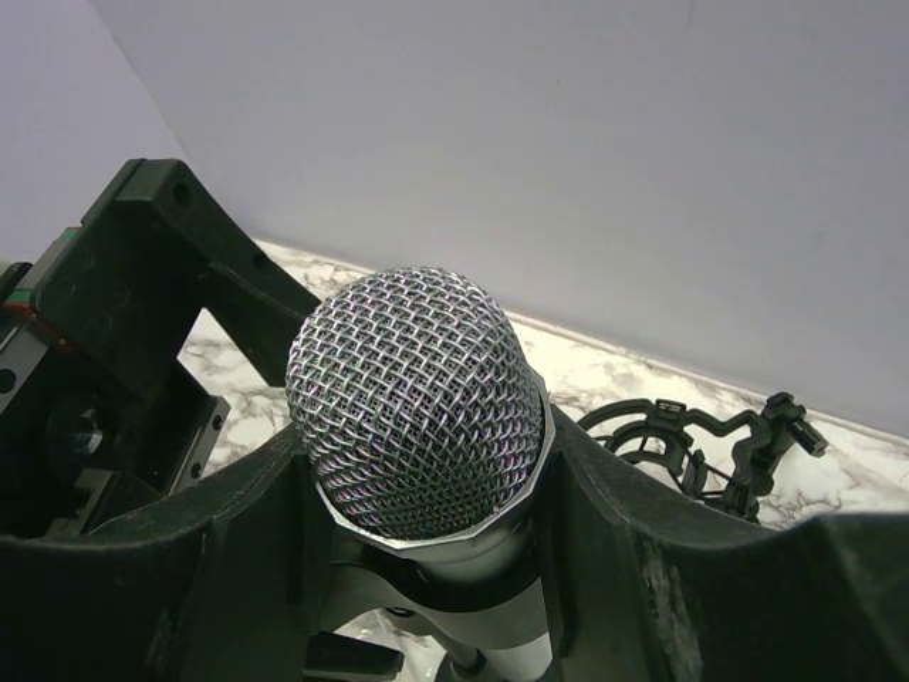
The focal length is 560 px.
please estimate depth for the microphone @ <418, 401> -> About 8.6 centimeters.
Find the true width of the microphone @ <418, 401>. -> About 4.7 centimeters.
